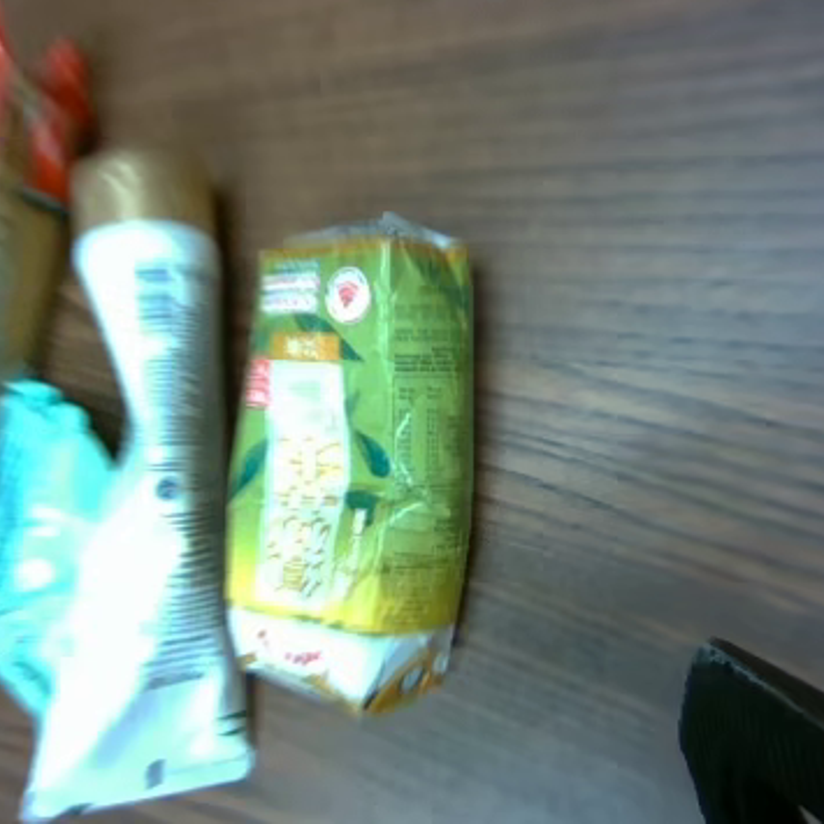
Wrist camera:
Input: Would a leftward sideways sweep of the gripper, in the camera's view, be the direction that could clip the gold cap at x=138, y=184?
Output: yes
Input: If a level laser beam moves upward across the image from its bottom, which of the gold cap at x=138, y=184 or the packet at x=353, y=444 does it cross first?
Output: the packet
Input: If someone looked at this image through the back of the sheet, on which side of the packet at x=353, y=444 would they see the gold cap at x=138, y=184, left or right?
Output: right
